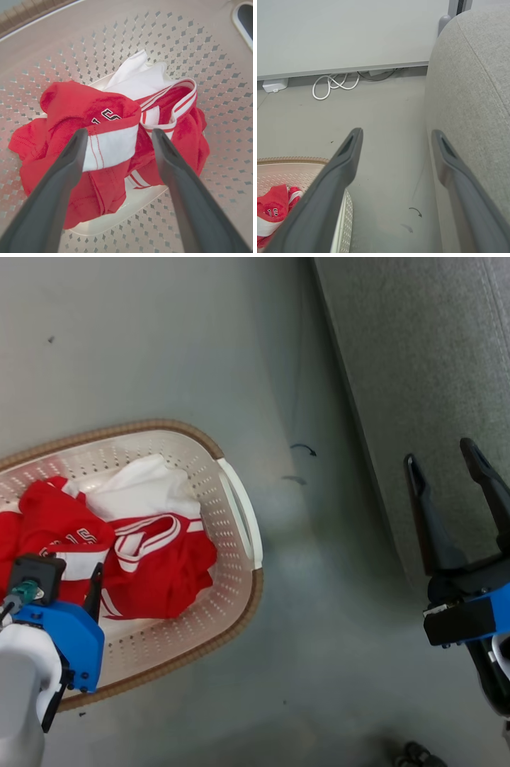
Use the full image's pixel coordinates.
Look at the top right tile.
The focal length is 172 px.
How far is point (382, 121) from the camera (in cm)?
59.1
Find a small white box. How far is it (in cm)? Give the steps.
Pixel: (275, 84)
Edges: (263, 87), (287, 84)
Size in pixels = √((287 − 263)² + (87 − 84)²) = 24 px
True size ≈ 10.0 cm
Depth = focal length × true size ÷ size in pixels = 172 × 10.0 ÷ 24 = 71.7 cm
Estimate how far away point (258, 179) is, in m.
0.36
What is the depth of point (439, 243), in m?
0.36
